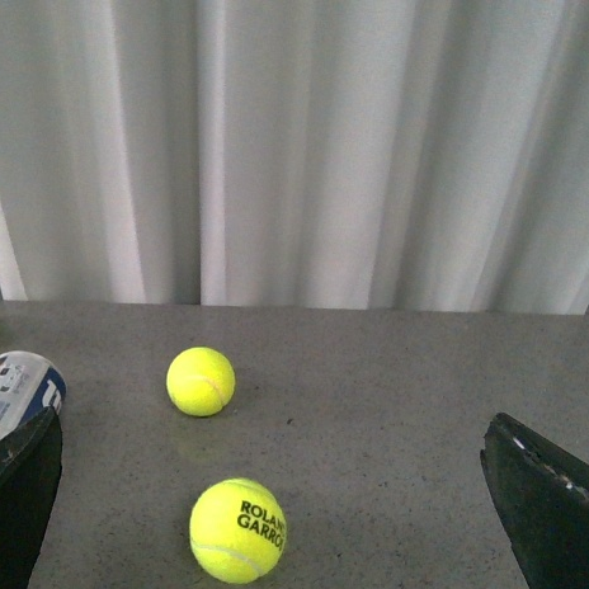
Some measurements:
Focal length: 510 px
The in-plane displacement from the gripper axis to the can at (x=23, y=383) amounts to 18.1 centimetres left and 20.4 centimetres down.
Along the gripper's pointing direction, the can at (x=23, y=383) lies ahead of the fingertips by 26.9 centimetres.
